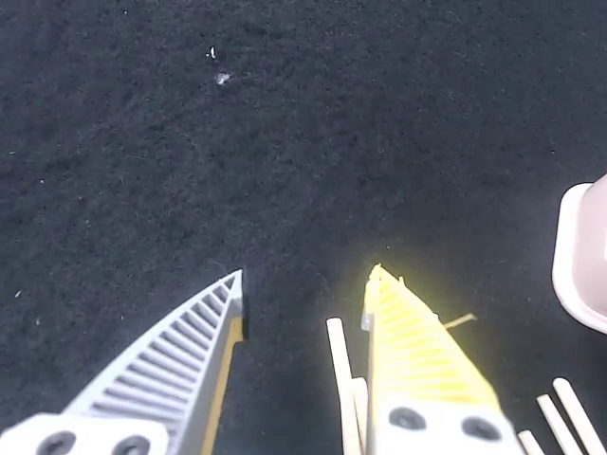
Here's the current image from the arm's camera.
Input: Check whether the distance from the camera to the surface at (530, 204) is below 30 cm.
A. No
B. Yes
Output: B
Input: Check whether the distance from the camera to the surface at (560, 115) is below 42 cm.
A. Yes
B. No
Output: A
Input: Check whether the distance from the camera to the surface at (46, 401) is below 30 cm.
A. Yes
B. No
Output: A
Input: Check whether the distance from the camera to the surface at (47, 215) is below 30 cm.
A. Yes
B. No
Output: A
